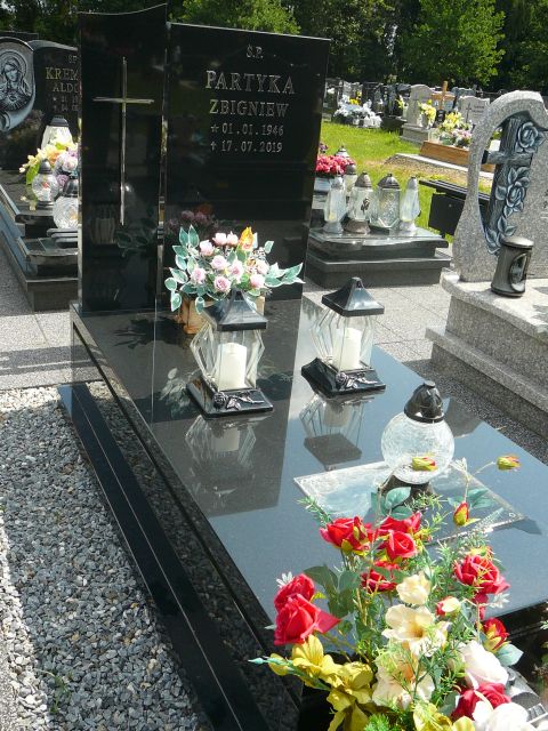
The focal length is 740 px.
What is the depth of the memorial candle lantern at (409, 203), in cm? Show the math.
Edge pixels: (411, 177), (408, 235)
Actual size ≈ 36.3 cm
Size in the image = √((411 - 408)² + (235 - 177)²) = 58 px
Distance from the camera = focal length × actual size / size in the image = 740 × 36.3 / 58 = 463.1 cm
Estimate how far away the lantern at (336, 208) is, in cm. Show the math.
Edge pixels: (336, 175), (334, 234)
Actual size ≈ 35.1 cm
Size in the image = √((336 - 334)² + (234 - 175)²) = 59 px
Distance from the camera = focal length × actual size / size in the image = 740 × 35.1 / 59 = 440.2 cm
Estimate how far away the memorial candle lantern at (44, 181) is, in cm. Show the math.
Edge pixels: (45, 160), (45, 208)
Actual size ≈ 24.5 cm
Size in the image = 208 - 160 = 48 px
Distance from the camera = focal length × actual size / size in the image = 740 × 24.5 / 48 = 377.7 cm
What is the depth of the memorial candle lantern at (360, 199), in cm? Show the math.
Edge pixels: (362, 172), (357, 234)
Actual size ≈ 37.2 cm
Size in the image = √((362 - 357)² + (234 - 172)²) = 62 px
Distance from the camera = focal length × actual size / size in the image = 740 × 37.2 / 62 = 444.0 cm
